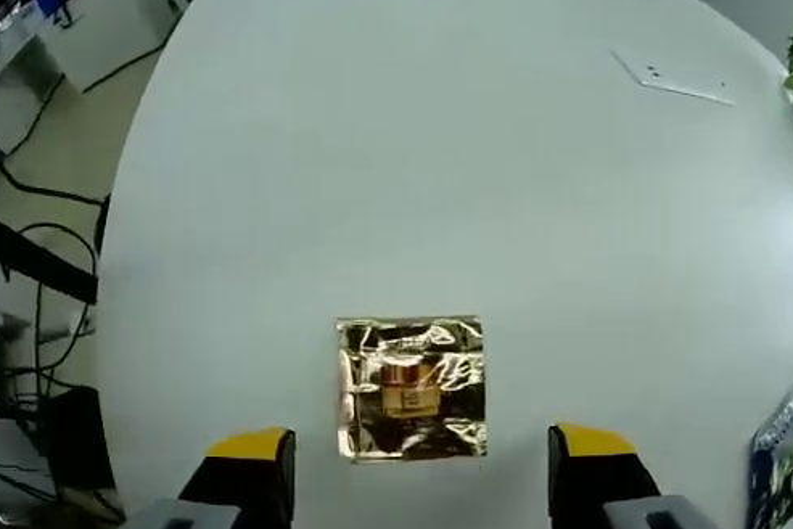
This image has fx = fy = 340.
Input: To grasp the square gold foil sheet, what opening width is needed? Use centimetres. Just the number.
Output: 6
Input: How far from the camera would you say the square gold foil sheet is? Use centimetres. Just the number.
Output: 14
